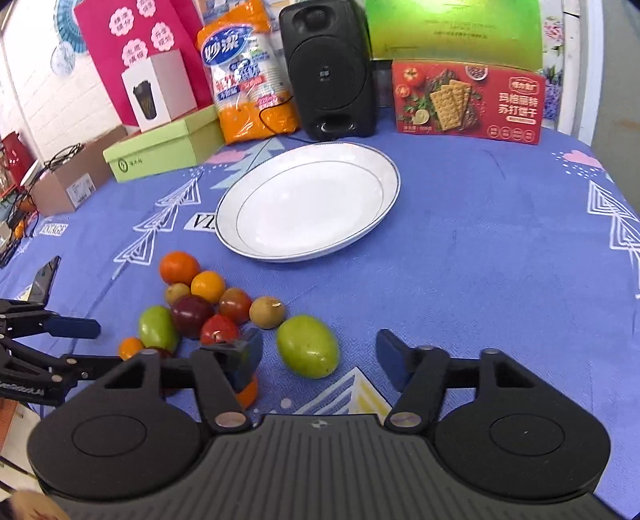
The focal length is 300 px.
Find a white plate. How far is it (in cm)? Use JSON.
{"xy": [307, 203], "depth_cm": 32.8}
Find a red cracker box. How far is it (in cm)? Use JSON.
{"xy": [447, 98], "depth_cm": 33.9}
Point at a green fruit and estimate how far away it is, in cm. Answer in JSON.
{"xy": [307, 345], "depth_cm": 17.0}
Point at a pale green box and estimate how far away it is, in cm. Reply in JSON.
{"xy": [190, 139], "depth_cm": 44.6}
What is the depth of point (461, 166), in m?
0.320
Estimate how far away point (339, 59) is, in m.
0.340
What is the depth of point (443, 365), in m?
0.079
